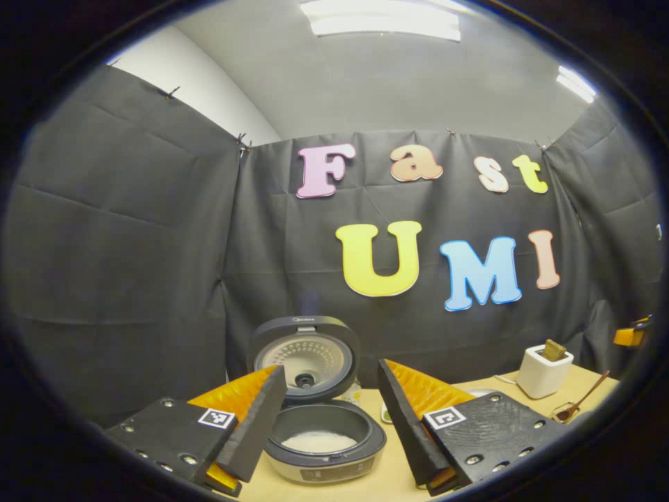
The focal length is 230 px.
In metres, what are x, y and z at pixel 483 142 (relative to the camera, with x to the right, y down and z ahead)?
(0.896, -0.743, 0.960)

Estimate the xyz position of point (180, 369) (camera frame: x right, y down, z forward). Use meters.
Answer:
(-0.612, 0.534, 0.597)

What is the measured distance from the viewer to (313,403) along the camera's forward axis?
38.4cm

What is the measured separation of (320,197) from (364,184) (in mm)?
223

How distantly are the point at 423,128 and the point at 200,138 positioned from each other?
8.743 ft

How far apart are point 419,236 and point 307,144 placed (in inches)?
33.86

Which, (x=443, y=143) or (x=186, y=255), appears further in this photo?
(x=443, y=143)

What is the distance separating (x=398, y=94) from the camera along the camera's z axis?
1.827m

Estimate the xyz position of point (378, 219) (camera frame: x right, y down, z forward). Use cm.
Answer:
(19.3, -15.7, 94.7)

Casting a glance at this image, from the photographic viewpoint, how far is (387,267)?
879mm

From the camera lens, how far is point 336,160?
1.073 metres

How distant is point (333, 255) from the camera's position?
92.9cm

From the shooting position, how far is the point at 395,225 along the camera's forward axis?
91.1 cm

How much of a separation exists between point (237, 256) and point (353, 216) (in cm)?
59.1

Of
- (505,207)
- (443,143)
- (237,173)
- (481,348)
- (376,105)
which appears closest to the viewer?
(481,348)

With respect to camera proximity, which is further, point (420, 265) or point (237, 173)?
point (237, 173)

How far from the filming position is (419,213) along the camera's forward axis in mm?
921

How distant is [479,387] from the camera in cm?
57.5

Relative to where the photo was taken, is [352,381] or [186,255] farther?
[186,255]

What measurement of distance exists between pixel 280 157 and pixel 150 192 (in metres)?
0.752

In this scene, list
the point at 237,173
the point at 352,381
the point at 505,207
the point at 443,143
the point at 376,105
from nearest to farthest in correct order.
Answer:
the point at 352,381, the point at 505,207, the point at 443,143, the point at 237,173, the point at 376,105

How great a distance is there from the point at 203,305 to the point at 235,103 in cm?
230.9

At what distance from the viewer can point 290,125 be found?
2622 millimetres
